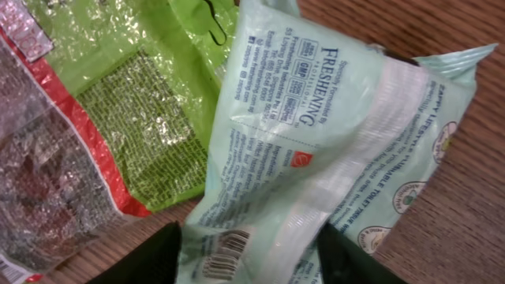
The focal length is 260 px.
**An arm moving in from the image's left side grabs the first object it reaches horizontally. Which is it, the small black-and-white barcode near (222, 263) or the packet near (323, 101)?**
the small black-and-white barcode

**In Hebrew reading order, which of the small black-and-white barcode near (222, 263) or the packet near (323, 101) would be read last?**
the small black-and-white barcode

